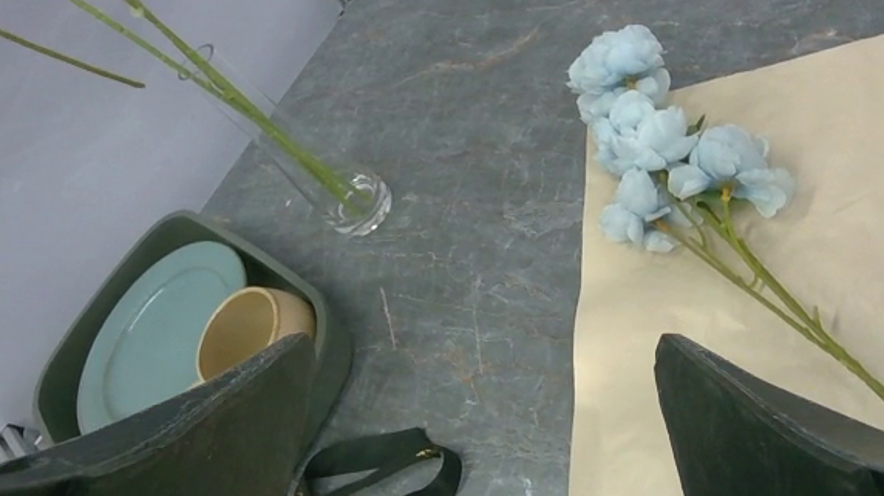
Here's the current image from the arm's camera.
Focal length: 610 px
**Question:** As the wrist camera sees it, which direction, right or left, brings the gripper toward contact with the light blue bloom located at (730,155)?
**Answer:** right

**Question:** If a printed copy of the photo were rotated by 180 degrees twice, where would the orange-tan paper located at (877,122) be, left or right?
**Answer:** right

**Question:** Is the light blue bloom located at (730,155) closest to the left or right edge of the photo?
**Answer:** right

